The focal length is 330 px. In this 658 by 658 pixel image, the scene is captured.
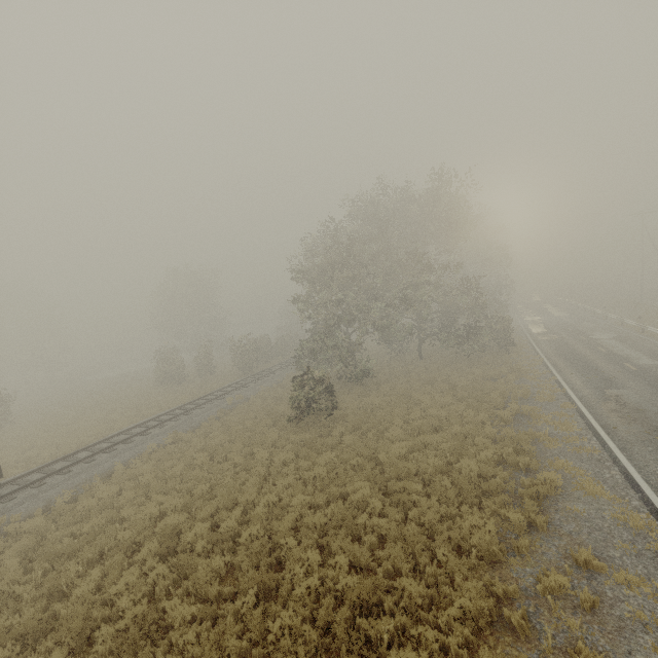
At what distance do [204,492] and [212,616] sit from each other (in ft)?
17.1

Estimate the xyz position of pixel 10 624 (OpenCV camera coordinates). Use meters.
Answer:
(-7.56, 7.02, 7.82)

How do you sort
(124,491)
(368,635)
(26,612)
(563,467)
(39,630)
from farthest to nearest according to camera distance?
(124,491)
(563,467)
(26,612)
(39,630)
(368,635)

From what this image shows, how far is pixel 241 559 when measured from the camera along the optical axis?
8438 mm

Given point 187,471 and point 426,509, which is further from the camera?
point 187,471

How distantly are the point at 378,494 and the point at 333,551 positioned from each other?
2.49 meters

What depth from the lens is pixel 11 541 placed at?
36.3ft

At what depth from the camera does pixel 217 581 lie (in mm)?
7902

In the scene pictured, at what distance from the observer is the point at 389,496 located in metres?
10.9

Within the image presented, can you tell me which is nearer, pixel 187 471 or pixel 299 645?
pixel 299 645

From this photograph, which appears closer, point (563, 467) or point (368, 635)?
point (368, 635)

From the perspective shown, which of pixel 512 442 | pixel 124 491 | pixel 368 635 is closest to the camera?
pixel 368 635

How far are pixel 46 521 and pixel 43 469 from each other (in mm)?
4868

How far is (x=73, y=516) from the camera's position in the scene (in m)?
11.8

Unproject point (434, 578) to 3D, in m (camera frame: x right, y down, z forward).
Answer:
(2.37, 5.62, 7.41)

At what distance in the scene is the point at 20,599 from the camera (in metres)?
8.40

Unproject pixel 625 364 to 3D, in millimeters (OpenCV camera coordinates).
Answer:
(17285, 2067, 19172)

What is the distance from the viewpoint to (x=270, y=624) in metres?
6.41

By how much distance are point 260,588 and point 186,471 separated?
7.67 meters

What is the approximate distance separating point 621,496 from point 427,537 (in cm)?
547

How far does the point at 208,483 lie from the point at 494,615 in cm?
973

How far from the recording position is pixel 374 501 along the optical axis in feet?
32.1
